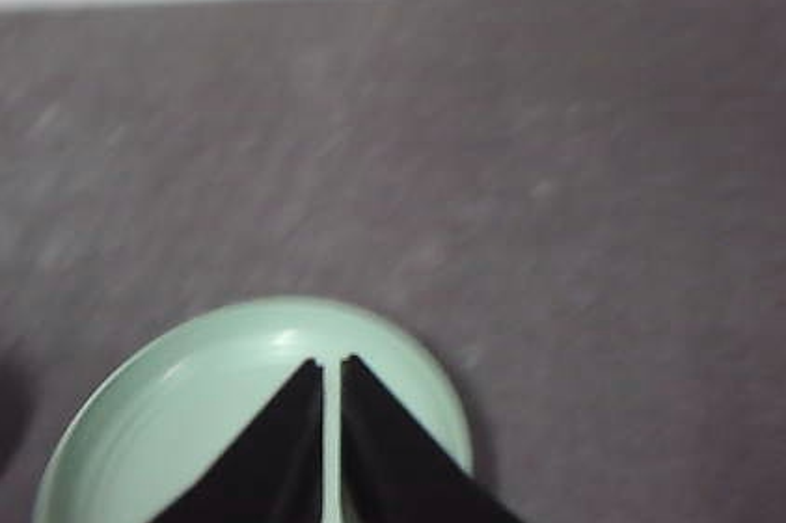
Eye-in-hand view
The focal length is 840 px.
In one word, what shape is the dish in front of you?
Round
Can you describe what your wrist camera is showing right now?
A pale green plate rests on a greyish-purple surface, and your two dark gripper fingers are in front of it. The plate is partly cut off by the bottom of the view, and a dark shape shows at the left edge. The image is somewhat blurry.
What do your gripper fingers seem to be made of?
They look like they are made of black plastic or rubber.
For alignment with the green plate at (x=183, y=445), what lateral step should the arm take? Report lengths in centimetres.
left by 7.3 cm
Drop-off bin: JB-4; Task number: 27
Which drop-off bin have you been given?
Bin JB-4
